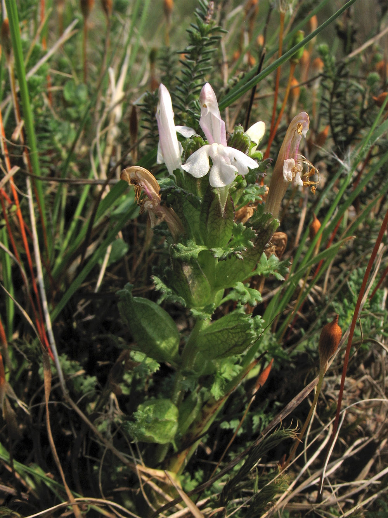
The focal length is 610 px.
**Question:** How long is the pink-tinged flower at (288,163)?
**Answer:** Maybe 24 mm.

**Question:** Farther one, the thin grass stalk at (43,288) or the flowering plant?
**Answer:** It's the thin grass stalk.

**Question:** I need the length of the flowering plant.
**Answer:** Somewhere around 86 mm.

